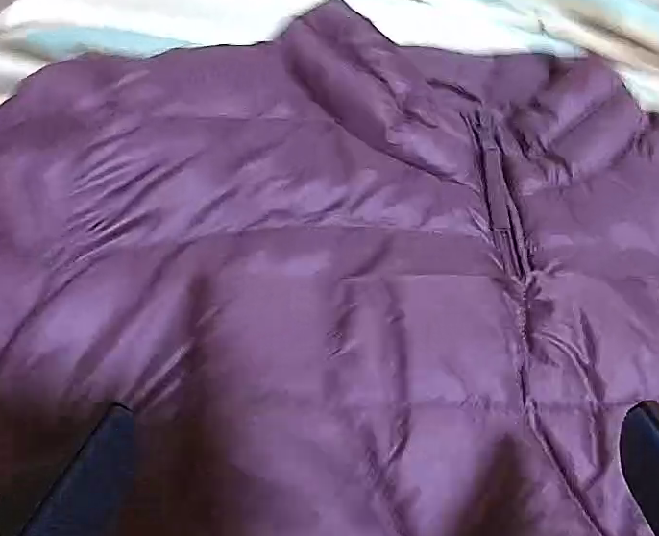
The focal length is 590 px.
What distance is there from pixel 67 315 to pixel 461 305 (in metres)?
0.126

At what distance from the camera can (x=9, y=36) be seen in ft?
1.069

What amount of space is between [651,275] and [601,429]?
7.5 centimetres

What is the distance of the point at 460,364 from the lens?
0.597 feet

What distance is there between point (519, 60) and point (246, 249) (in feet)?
0.649

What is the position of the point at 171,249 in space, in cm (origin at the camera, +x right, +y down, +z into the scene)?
(-5.1, -0.6, 18.5)

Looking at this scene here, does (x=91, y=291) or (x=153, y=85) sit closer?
(x=91, y=291)

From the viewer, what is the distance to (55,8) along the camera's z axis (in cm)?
36.3

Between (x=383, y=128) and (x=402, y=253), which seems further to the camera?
(x=383, y=128)

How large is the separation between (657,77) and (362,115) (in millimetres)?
415

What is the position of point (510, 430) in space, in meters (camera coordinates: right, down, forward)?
(0.054, 0.050, 0.170)

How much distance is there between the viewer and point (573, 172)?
0.242 m

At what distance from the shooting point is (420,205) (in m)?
0.222

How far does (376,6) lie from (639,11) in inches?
17.49

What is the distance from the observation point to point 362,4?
38.4 centimetres

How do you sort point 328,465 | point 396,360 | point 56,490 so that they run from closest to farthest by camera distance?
point 56,490
point 328,465
point 396,360

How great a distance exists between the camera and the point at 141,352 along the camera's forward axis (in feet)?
0.535

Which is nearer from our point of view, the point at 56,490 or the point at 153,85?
the point at 56,490

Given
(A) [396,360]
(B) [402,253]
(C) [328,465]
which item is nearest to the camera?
(C) [328,465]

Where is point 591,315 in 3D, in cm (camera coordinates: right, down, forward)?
(9.4, 1.8, 20.0)

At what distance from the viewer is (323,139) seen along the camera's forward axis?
0.227m

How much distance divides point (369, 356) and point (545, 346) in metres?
0.063

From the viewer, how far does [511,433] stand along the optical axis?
0.169 meters
